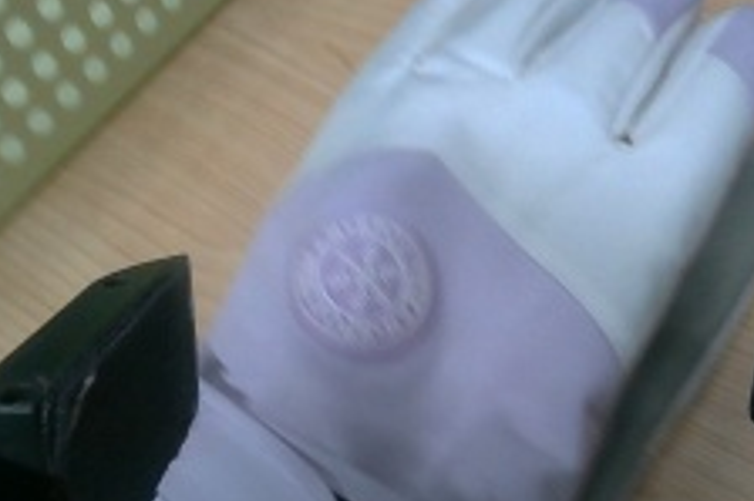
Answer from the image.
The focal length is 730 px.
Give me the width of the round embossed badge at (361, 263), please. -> Side to side, the width of the round embossed badge at (361, 263) is about 0.027 m.
